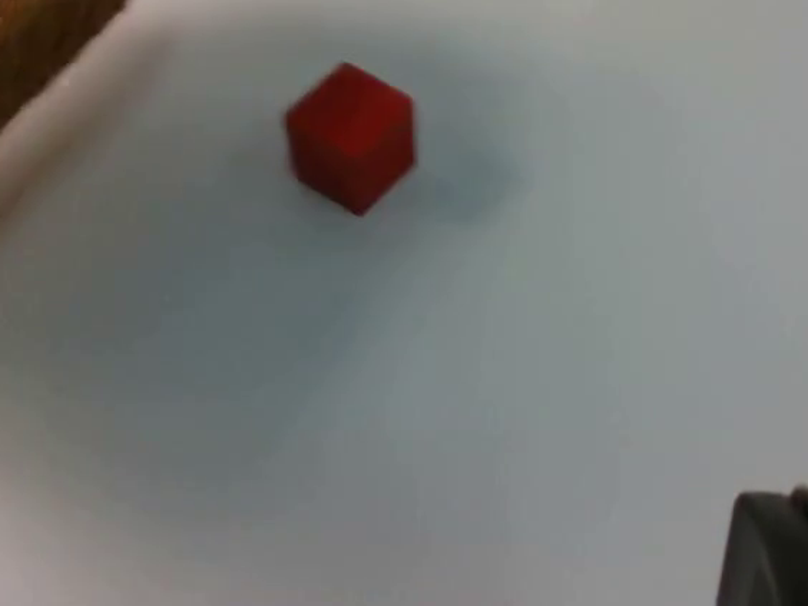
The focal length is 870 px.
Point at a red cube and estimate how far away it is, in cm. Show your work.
Pixel: (351, 126)
Endpoints: (304, 182), (398, 92)
Size in pixels = sqrt((398 - 304)**2 + (182 - 92)**2) = 130 px
Physical size ~ 7.2 cm
Distance from the camera = focal length * physical size / size in pixels = 870 * 7.2 / 130 = 48.2 cm
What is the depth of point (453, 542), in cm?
37.5
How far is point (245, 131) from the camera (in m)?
0.52
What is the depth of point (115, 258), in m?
0.47
